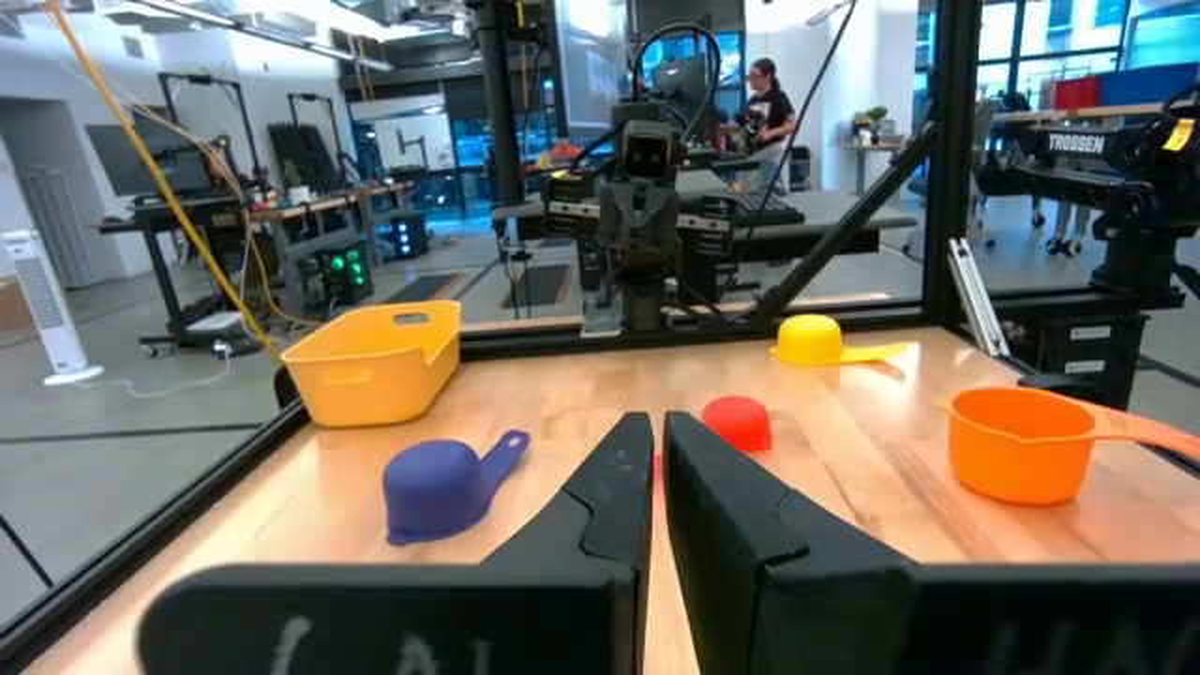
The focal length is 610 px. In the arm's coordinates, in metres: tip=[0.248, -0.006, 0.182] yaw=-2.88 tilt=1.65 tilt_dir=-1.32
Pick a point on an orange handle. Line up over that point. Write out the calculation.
Orange handle: pixel (1118, 424)
Where the gripper would land: below the picture
Error right in the picture: about 0.299 m
Error up in the picture: about 0.250 m
Picture right, in the arm's axes = (cos(yaw), sin(yaw)) = (cos(-2.88), sin(-2.88)) = (-0.966, -0.259)
Picture up, in the arm's axes = (-sin(yaw), cos(yaw)) = (0.259, -0.966)
Move = error right * picture right + error up * picture up = 0.299 * (-0.966, -0.259) + 0.250 * (0.259, -0.966) = (-0.224, -0.319) m
Goal = tip + move = (0.248, -0.006) + (-0.224, -0.319) = (0.024, -0.325) m
Distance to move = sqrt((-0.224)^2 + (-0.319)^2) = 0.390 m
Lined up already (within 0.02 m)? 0.390 >= 0.02, so no
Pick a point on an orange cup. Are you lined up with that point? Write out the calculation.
Orange cup: pixel (1026, 462)
Where the gripper would land: below the picture
Error right in the picture: about 0.239 m
Error up in the picture: about 0.242 m
Picture right, in the arm's axes = (cos(yaw), sin(yaw)) = (cos(-2.88), sin(-2.88)) = (-0.966, -0.259)
Picture up, in the arm's axes = (-sin(yaw), cos(yaw)) = (0.259, -0.966)
Move = error right * picture right + error up * picture up = 0.239 * (-0.966, -0.259) + 0.242 * (0.259, -0.966) = (-0.168, -0.296) m
Goal = tip + move = (0.248, -0.006) + (-0.168, -0.296) = (0.080, -0.302) m
Distance to move = sqrt((-0.168)^2 + (-0.296)^2) = 0.340 m
Lined up (within 0.02 m)? 0.340 >= 0.02, so no
